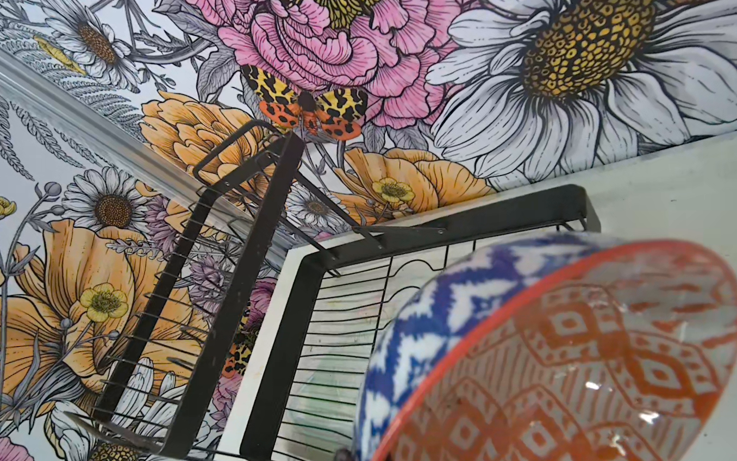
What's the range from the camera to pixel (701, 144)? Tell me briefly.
Depth: 0.348 m.
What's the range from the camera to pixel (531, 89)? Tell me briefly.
Depth: 0.374 m.
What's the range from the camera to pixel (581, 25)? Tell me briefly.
Depth: 0.317 m.
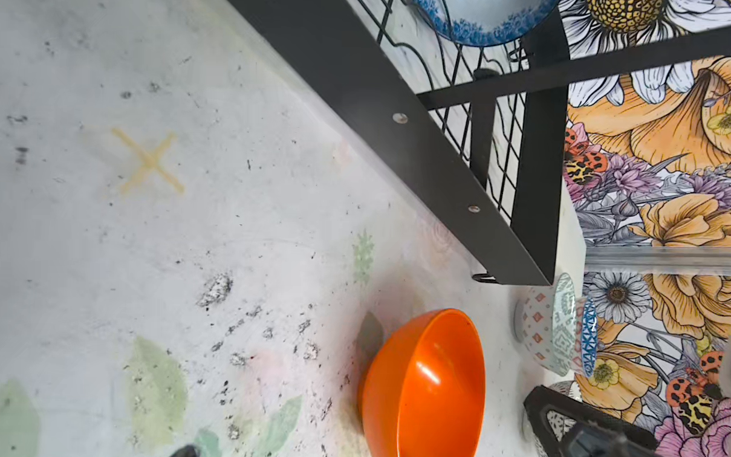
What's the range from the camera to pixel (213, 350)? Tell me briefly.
Depth: 0.195 m.
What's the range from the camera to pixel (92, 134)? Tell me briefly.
Depth: 0.163 m.
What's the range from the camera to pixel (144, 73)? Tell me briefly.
Depth: 0.178 m.
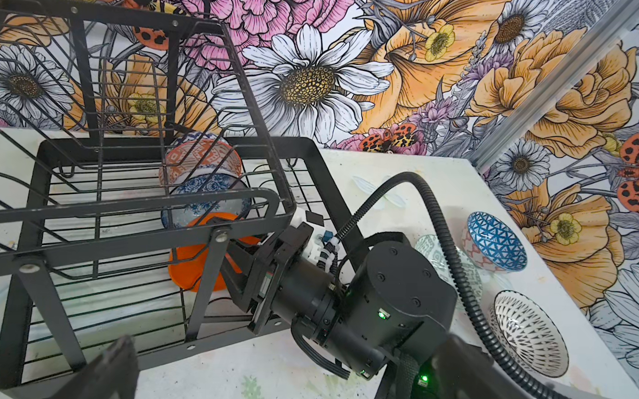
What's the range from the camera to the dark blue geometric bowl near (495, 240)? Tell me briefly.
Depth: 0.646 m.
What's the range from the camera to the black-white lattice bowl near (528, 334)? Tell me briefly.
Depth: 0.540 m.
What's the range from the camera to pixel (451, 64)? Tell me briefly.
Depth: 0.632 m.
